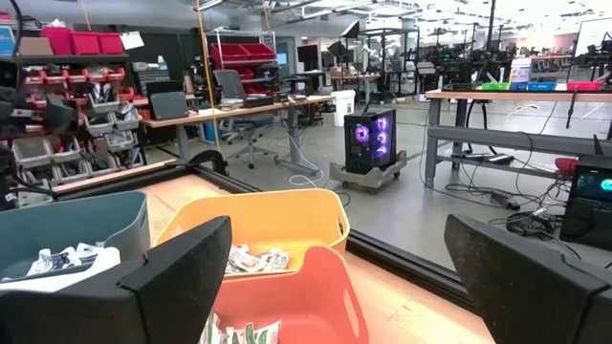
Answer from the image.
The off-center distance of the yellow bin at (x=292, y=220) from the gripper centerline is 3.1 cm left.
The fingertips would come level with the yellow bin after a forward move of 29.6 cm.
